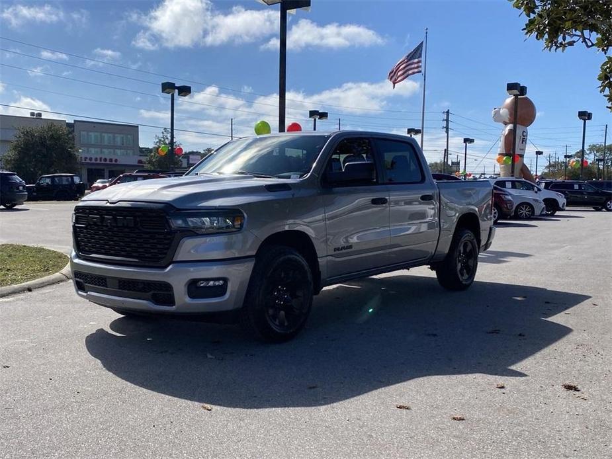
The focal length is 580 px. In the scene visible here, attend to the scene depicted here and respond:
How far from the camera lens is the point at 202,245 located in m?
4.59

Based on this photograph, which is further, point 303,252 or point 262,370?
point 303,252

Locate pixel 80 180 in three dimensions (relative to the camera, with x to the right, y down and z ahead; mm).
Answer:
(-14582, -3143, 37312)

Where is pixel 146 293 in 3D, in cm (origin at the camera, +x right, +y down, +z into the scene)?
(-129, 52, 469)

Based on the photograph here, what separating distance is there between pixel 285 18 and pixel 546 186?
24313 mm

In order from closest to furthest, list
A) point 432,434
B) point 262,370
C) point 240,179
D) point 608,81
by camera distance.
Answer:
1. point 432,434
2. point 262,370
3. point 240,179
4. point 608,81

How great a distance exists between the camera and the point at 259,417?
3.66 meters

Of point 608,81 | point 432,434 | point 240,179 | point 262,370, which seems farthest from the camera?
point 608,81

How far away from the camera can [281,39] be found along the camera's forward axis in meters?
13.5

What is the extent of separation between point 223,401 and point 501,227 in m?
17.5

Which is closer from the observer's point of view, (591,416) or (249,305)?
(591,416)

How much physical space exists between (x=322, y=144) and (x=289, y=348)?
2118mm

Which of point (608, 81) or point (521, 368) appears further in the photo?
point (608, 81)

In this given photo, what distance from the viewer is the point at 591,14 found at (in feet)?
20.9

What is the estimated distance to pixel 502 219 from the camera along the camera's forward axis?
23.7 m

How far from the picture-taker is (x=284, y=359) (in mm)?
4789

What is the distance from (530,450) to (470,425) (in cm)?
40

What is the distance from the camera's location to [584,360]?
16.1 feet

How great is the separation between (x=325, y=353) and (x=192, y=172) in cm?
274

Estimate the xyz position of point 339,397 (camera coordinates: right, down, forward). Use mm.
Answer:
(233, 1159, 3990)

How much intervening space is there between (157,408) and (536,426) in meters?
2.40

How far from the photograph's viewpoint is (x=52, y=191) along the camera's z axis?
35.2 metres

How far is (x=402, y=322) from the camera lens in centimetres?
612
